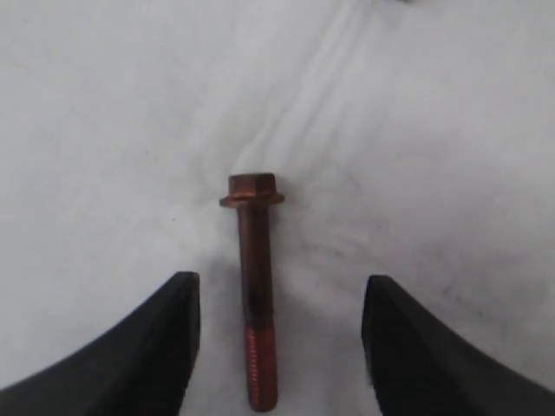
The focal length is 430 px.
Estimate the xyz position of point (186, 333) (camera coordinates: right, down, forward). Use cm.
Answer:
(-2.2, 3.5, 10.3)

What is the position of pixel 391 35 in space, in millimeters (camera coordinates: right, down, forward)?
(38, -51, 143)

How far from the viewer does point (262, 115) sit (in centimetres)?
14.2

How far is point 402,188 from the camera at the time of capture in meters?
0.14

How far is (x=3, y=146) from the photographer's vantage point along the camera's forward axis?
5.55 inches

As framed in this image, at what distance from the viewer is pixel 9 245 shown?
141mm

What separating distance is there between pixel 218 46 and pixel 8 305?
109mm

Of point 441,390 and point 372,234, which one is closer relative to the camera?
point 441,390

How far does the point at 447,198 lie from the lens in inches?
5.65

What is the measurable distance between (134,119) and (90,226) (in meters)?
0.04

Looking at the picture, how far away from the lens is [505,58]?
0.14 meters

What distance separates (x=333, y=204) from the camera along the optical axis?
0.468 feet

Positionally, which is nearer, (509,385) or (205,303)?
(509,385)

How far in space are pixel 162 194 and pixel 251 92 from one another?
45 millimetres

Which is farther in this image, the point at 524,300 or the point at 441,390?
the point at 524,300

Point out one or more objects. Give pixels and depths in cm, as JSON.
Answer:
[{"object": "rust-brown bolt", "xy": [257, 299], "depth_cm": 13.2}]

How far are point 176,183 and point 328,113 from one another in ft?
0.18

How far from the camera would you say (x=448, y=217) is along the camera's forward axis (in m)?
0.14
